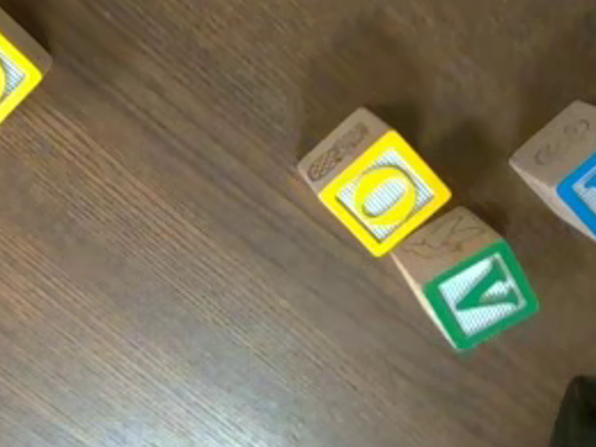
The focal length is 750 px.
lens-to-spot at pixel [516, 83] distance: 0.264m
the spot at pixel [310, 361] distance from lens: 0.288m
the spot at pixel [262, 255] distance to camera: 0.268m
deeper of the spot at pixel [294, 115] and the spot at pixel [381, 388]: The spot at pixel [381, 388]
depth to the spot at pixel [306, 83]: 0.249m
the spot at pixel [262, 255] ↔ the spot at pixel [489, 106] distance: 0.091m
